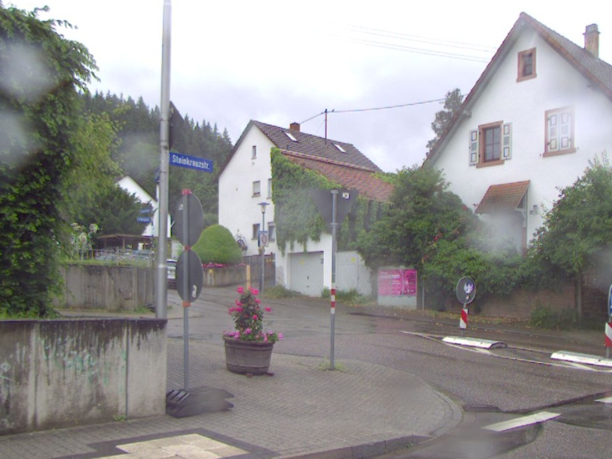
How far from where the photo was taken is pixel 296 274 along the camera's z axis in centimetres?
3203

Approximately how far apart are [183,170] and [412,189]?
1904cm

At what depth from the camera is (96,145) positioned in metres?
24.0

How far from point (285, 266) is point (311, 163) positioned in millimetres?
5240

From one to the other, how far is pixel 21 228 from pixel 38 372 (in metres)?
2.68

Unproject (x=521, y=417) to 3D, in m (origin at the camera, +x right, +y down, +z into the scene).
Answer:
(2.64, 2.22, 7.82)

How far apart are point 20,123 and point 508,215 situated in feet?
78.2

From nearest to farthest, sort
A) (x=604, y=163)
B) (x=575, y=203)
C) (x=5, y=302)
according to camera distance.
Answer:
(x=5, y=302), (x=575, y=203), (x=604, y=163)

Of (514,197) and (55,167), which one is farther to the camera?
(514,197)

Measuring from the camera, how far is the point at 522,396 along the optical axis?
363 inches

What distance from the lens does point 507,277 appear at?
2314 centimetres

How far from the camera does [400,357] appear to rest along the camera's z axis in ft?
40.0

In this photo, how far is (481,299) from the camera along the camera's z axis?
959 inches

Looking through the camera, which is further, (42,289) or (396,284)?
(396,284)

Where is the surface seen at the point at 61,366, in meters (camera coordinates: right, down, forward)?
(-2.50, 1.34, 6.28)

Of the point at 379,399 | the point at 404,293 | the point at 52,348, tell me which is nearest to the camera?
the point at 52,348

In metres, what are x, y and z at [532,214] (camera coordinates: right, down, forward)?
(8.56, -0.49, 24.88)

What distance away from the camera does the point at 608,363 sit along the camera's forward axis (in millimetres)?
13832

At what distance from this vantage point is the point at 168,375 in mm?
8597

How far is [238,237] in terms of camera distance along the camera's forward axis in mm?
42689

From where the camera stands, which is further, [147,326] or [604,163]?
[604,163]

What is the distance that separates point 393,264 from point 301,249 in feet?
21.1

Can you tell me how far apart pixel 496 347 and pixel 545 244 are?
716cm
